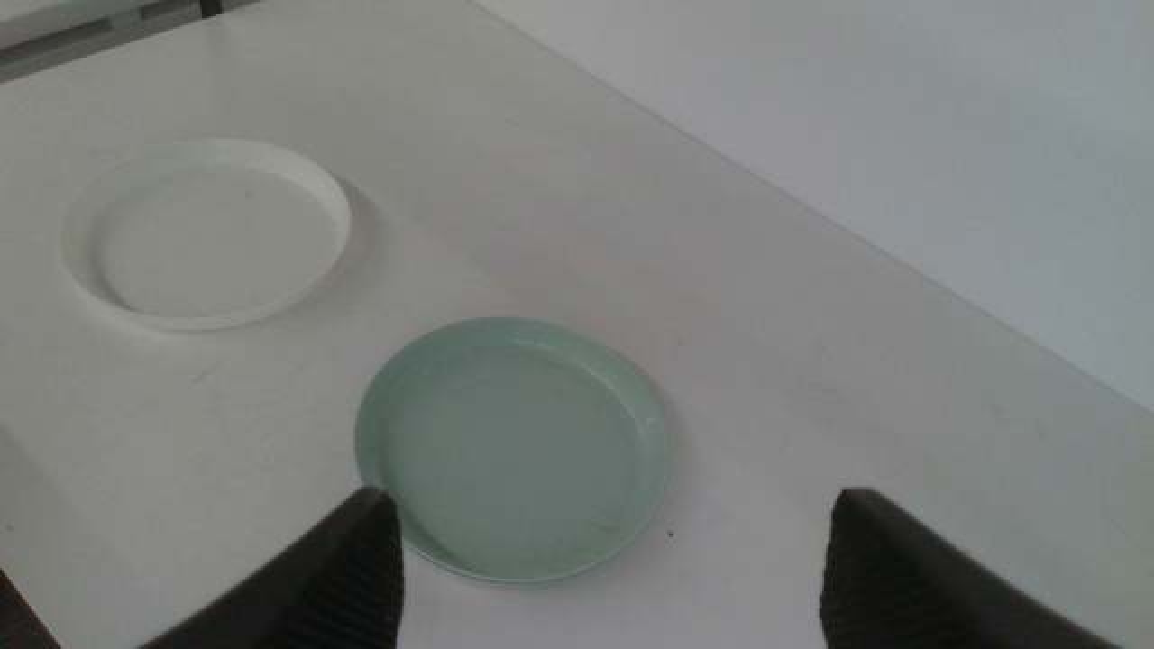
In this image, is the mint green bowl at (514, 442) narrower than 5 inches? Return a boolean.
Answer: False
